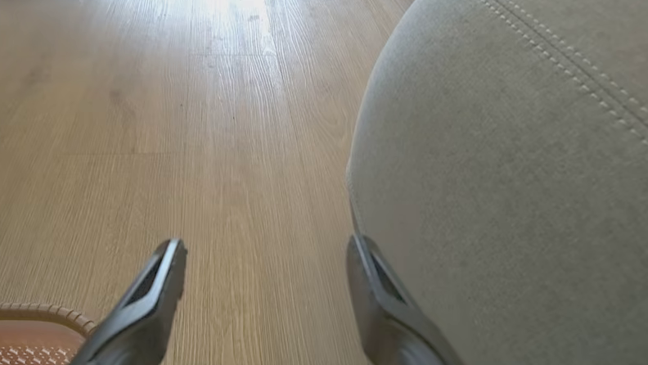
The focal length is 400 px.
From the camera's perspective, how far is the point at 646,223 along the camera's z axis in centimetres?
15.9

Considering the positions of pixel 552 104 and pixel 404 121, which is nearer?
pixel 552 104

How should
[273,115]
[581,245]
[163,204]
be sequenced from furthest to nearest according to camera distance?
[273,115] → [163,204] → [581,245]

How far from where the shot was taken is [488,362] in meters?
0.219

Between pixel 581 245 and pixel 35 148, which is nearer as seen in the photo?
pixel 581 245

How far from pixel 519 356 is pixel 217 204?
1.350 ft

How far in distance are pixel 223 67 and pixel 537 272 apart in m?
0.694

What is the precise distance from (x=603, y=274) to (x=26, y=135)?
70.4cm

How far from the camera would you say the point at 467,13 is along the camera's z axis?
10.31 inches

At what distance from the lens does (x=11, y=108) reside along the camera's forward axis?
23.92 inches

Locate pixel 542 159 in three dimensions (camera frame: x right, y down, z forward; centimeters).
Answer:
(9.7, -1.0, 19.8)

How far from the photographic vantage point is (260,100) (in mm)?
711

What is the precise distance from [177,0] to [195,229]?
702 millimetres

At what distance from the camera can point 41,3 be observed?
863 millimetres

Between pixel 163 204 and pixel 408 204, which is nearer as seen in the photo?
pixel 408 204

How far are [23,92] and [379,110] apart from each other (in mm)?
650

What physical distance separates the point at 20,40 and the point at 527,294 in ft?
3.176

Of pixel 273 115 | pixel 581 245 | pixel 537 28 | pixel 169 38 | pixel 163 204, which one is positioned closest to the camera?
pixel 581 245

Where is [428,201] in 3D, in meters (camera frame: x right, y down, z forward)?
(0.065, 0.013, 0.273)

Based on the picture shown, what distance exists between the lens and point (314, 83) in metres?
0.769

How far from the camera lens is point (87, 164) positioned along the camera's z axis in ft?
1.800

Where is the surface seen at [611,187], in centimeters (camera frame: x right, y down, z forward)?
(11.0, 0.2, 17.2)

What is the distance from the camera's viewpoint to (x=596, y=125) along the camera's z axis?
184mm
